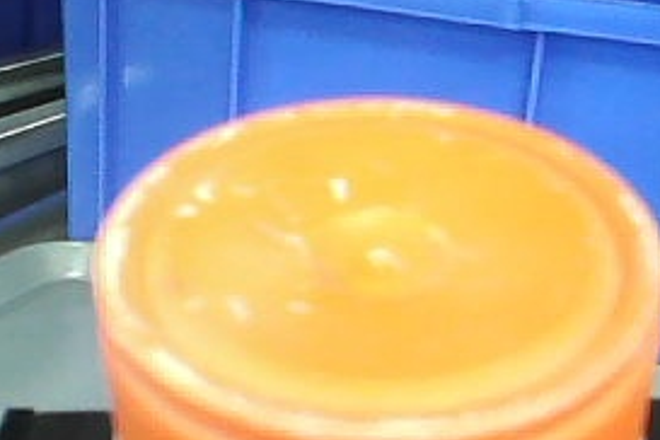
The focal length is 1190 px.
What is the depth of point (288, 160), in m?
0.10
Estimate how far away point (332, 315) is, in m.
0.09
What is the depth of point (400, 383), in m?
0.08
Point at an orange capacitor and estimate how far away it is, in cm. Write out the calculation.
Location: (380, 342)
Edges: (114, 438), (644, 438)
Span in the image = 644 - 114 = 530 px
Real span ≈ 4.0 cm
Distance = focal length * real span / span in the image = 1190 * 4.0 / 530 = 9.0 cm
